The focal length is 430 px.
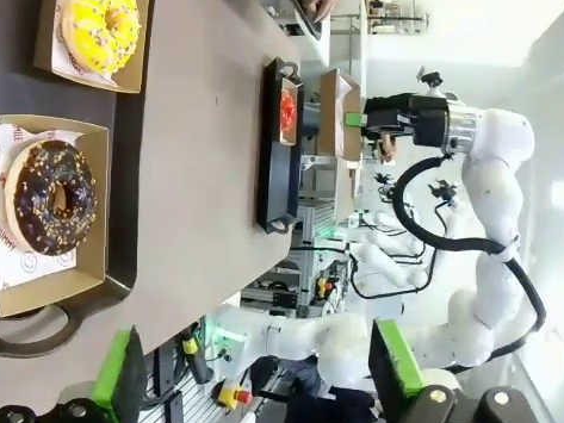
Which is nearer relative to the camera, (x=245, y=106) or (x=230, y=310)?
(x=245, y=106)

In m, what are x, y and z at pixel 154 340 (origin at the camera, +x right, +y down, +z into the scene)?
(-0.169, 0.174, 0.544)

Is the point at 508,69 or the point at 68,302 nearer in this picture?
the point at 68,302

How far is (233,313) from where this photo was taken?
1.145 metres

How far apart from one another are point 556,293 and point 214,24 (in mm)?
3318

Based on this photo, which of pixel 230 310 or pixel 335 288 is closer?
pixel 230 310

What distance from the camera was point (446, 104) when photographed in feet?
2.296

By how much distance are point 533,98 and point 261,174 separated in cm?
368.0

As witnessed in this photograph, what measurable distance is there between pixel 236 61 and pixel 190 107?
0.198 metres

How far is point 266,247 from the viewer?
100.7 cm

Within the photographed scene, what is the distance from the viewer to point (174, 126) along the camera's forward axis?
555 millimetres

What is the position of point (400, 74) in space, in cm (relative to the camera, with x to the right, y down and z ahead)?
(130.3, -148.7, 444.4)

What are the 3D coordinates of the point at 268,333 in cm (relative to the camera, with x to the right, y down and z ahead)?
(-3.2, 31.7, 109.5)

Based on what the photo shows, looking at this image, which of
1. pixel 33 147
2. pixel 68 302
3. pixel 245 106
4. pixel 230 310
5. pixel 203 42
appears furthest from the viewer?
pixel 230 310

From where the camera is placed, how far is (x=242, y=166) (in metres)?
0.815

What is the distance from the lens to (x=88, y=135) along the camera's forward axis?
0.355 m

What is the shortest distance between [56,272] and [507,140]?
715mm

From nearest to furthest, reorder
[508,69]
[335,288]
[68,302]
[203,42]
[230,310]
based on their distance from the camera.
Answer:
1. [68,302]
2. [203,42]
3. [230,310]
4. [335,288]
5. [508,69]

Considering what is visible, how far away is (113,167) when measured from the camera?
42.7 cm

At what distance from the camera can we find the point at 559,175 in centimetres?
297.5

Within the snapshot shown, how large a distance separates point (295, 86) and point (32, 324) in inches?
33.03

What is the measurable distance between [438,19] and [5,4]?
4960 mm

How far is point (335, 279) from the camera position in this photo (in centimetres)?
310.9
